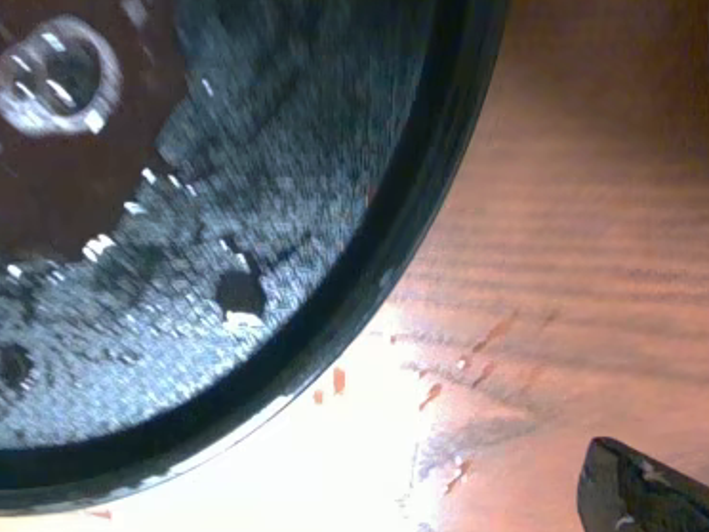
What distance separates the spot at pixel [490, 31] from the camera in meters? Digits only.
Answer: 0.161
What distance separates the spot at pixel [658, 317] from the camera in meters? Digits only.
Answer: 0.183
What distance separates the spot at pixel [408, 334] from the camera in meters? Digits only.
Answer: 0.190
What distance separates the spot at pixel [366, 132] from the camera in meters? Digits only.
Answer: 0.176
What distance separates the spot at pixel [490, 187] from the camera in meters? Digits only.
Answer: 0.180
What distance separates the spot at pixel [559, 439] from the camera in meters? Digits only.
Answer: 0.192
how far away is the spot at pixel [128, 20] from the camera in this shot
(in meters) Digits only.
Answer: 0.175
